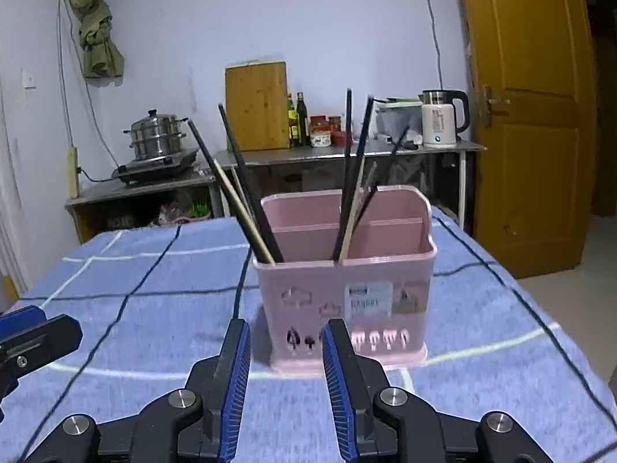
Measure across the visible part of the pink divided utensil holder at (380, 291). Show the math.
True span: about 13.5 cm
Edge pixels: (259, 286), (431, 274)
Span in the image = sqrt((431 - 259)^2 + (286 - 274)^2) = 172 px
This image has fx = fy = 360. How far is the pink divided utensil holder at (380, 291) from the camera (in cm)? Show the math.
Distance = focal length * true span / span in the image = 360 * 13.5 / 172 = 28.3 cm
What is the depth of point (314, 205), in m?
0.34
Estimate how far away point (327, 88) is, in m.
1.62
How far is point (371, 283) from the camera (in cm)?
26.4
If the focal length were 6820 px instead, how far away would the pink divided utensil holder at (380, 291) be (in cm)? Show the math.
Distance = focal length * true span / span in the image = 6820 * 13.5 / 172 = 535.3 cm
